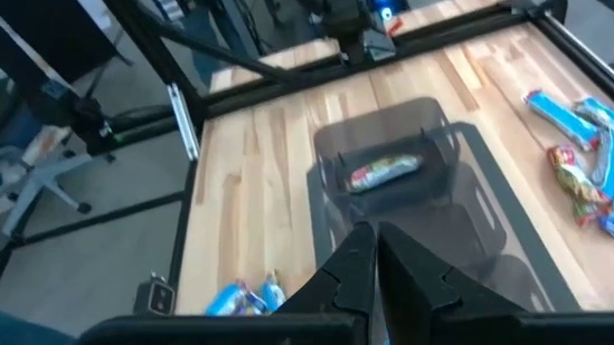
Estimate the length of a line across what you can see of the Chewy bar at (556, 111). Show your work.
Real size ≈ 12.6 cm
Edges: (532, 92), (596, 143)
Size in pixels = √((596 − 532)² + (143 − 92)²) = 82 px
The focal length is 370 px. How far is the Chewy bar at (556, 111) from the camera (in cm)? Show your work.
Distance = focal length × real size / size in pixels = 370 × 12.6 / 82 = 56.9 cm
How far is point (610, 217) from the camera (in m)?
0.435
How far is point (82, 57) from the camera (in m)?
2.925
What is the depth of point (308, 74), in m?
0.777
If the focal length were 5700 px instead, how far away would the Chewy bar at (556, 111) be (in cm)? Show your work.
Distance = focal length × real size / size in pixels = 5700 × 12.6 / 82 = 875.9 cm
